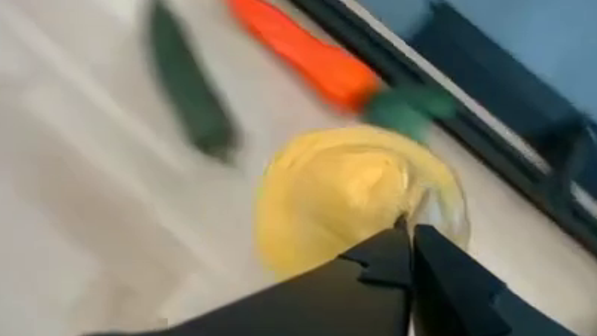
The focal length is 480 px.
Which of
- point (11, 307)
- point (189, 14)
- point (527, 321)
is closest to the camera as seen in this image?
point (527, 321)

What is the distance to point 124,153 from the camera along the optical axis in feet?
1.19

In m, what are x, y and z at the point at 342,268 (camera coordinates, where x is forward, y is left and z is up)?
(0.083, -0.008, -0.017)

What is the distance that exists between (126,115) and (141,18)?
79 mm

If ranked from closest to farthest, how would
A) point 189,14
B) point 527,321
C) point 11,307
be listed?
point 527,321 → point 11,307 → point 189,14

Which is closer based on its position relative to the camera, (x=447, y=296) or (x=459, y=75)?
(x=447, y=296)

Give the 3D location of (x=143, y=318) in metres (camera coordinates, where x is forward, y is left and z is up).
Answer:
(0.338, 0.106, -0.104)

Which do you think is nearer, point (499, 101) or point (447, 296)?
point (447, 296)

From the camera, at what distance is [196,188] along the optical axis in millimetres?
358

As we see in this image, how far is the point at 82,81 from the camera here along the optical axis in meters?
0.37

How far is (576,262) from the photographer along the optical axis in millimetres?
347

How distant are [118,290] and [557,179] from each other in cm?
32.7

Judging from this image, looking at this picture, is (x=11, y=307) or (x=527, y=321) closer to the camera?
(x=527, y=321)

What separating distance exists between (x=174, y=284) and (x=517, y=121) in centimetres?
28.6

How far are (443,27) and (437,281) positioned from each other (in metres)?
0.34

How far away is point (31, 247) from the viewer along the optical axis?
34.8cm

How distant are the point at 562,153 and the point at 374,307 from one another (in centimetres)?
34.3

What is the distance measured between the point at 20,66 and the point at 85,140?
0.08m

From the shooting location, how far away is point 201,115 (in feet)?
1.10

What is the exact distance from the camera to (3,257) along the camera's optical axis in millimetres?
347

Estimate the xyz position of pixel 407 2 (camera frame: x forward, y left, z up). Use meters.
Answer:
(0.392, -0.091, 0.137)

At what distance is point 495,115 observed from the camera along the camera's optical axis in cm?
36.3

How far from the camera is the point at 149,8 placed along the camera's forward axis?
36.2 centimetres
